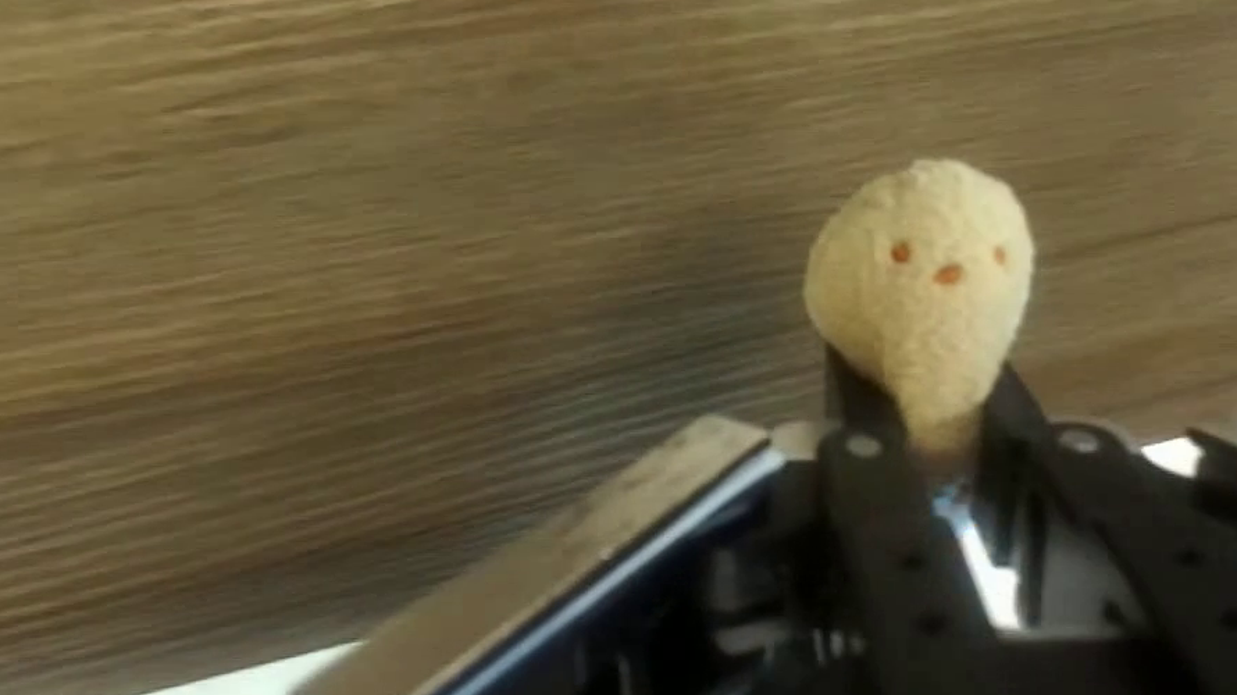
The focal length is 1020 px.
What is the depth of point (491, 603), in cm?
9.8
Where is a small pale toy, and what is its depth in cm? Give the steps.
Location: (923, 273)
Edge pixels: (876, 382), (968, 166)
Size in the image = √((968 − 876)² + (382 − 166)²) = 235 px
True size ≈ 3.4 cm
Depth = focal length × true size / size in the image = 1020 × 3.4 / 235 = 14.8 cm
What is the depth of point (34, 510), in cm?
20.9
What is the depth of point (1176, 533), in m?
0.101
